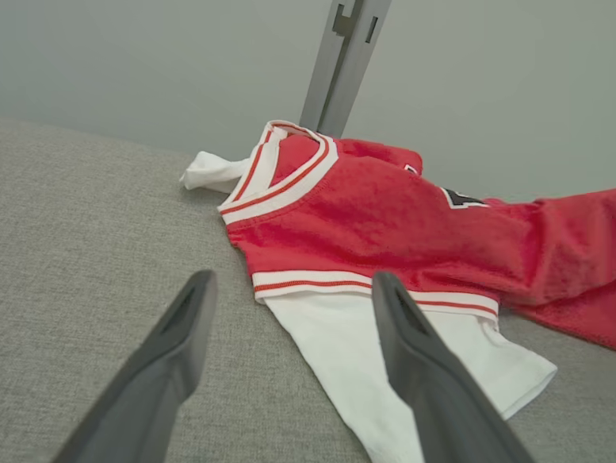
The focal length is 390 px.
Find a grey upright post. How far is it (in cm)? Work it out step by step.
Position in the image: (342, 53)
Endpoints: (319, 47), (368, 65)
Size in pixels = √((368 − 319)² + (65 − 47)²) = 52 px
Physical size ≈ 8.1 cm
Distance = focal length × physical size / size in pixels = 390 × 8.1 / 52 = 60.8 cm
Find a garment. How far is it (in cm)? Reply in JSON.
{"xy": [409, 228], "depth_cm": 24.6}
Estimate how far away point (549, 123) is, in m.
0.675
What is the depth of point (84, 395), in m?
0.158
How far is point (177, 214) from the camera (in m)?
0.268
